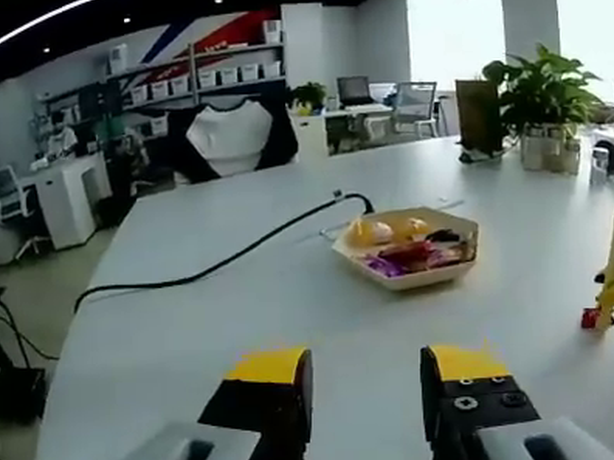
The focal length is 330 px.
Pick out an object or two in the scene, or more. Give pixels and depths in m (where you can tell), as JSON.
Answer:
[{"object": "candy", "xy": [591, 319], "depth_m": 0.238}, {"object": "black cable", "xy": [225, 262]}, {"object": "white table", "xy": [251, 302], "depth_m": 0.413}, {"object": "beige tray", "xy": [442, 271], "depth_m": 0.361}]

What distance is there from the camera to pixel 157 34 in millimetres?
4064

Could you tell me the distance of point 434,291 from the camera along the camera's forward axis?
0.37 m

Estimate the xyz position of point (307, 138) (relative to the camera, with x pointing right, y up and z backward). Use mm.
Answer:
(-7, 802, -2808)

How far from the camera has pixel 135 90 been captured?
4127mm

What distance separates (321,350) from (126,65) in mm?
5166

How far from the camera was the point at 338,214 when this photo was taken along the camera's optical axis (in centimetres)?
64.0

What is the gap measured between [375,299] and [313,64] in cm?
496.2

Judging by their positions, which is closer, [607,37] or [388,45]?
[607,37]

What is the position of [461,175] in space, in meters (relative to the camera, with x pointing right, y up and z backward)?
(0.397, 0.139, -0.770)

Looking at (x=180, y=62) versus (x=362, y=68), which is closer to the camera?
(x=180, y=62)

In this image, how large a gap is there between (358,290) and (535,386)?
0.24 metres

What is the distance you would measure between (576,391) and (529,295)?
15.4 cm

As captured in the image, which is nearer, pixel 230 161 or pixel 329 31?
pixel 230 161

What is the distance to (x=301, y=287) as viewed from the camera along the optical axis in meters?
0.43

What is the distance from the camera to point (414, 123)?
2509 millimetres

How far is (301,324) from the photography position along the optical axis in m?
0.36

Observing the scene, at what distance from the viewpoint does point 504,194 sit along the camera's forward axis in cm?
61.2
